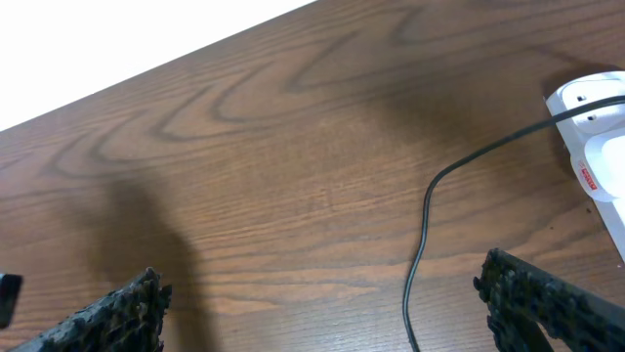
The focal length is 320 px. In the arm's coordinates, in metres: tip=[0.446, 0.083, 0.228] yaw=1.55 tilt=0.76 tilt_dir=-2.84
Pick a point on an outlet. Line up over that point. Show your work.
Outlet: at (584, 92)
Where the gripper would land: (379, 275)
Error right in the image ≈ 0.183 m
Error up in the image ≈ 0.150 m
Image right, in the arm's axes = (cos(yaw), sin(yaw)) = (cos(1.55), sin(1.55)) = (0.021, 1.000)
Image up, in the arm's axes = (-sin(yaw), cos(yaw)) = (-1.000, 0.021)
Move = error right · image right + error up · image up = 0.183 · (0.021, 1.000) + 0.150 · (-1.000, 0.021) = (-0.146, 0.186) m
New position = tip + move = (0.446, 0.083) + (-0.146, 0.186) = (0.300, 0.269) m
Distance to move = √((-0.146)² + 0.186²) = 0.236 m
Lined up before moving (within 0.02 m)? 0.236 ≥ 0.02, so no
